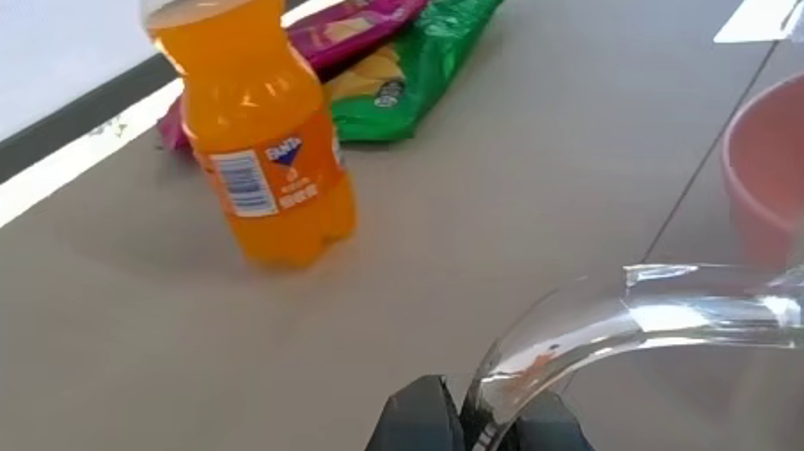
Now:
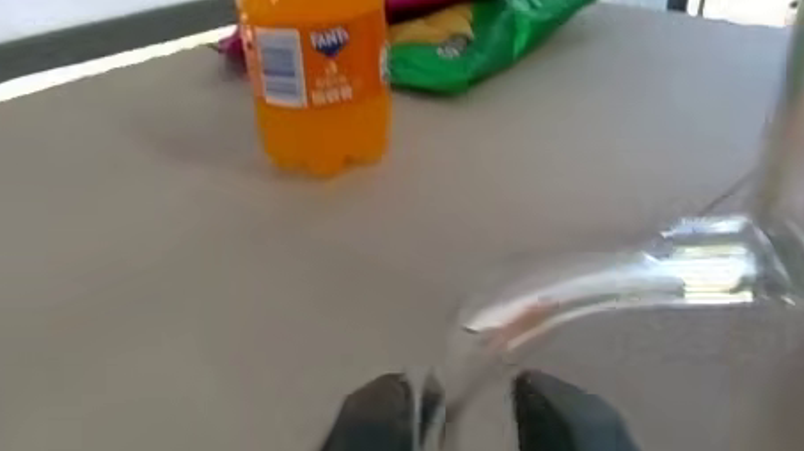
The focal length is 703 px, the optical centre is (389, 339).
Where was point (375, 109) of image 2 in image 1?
[339, 193]
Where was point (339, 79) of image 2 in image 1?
[302, 180]
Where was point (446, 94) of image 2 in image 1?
[394, 142]
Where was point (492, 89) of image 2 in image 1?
[435, 123]
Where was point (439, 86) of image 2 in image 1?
[386, 136]
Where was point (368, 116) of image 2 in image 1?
[334, 201]
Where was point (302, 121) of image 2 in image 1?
[275, 224]
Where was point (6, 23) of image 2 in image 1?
out of view
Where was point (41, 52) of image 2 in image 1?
out of view
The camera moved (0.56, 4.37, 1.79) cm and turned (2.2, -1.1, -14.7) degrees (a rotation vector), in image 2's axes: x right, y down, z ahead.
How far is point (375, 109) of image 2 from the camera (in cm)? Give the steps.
Match in image 1: (339, 193)
Lens distortion: small
With the camera's turn undone = (339, 193) rotated by (-2.2, 1.1, 14.7) degrees = (388, 215)
Shift in y = 215 - 109 = 106 px
Pixels from centre = 215 - 339 = -124 px
Depth = (focal length × move down - pixels from centre × move ahead) / shift = (703 × 4.37 - (-124) × 1.79) / 106 = (3072.11 - (-221.96)) / 106 = 3294.07 / 106 = 31.1 cm
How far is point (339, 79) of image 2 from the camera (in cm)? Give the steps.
Match in image 1: (302, 180)
Lens distortion: small
With the camera's turn undone = (302, 180) rotated by (-2.2, 1.1, 14.7) degrees = (355, 193)
Shift in y = 193 - 79 = 114 px
Pixels from centre = 193 - 339 = -146 px
Depth = (focal length × move down - pixels from centre × move ahead) / shift = (703 × 4.37 - (-146) × 1.79) / 114 = (3072.11 - (-261.34)) / 114 = 3333.45 / 114 = 29.2 cm
